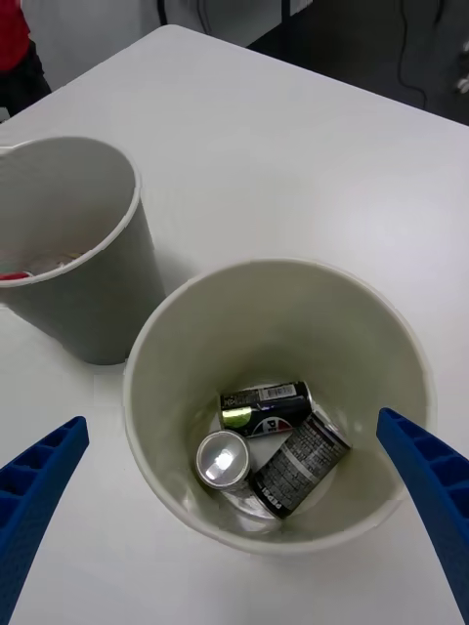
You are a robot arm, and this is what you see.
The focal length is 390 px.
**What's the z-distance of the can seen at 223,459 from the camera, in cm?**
Approximately 35.5 cm.

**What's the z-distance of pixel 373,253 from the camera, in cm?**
Approximately 57.7 cm.

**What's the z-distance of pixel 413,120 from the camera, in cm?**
Approximately 72.1 cm.

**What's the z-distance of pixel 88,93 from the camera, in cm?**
Approximately 87.2 cm.

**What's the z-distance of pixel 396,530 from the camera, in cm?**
Approximately 40.0 cm.

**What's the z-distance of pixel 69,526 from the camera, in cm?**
Approximately 42.5 cm.

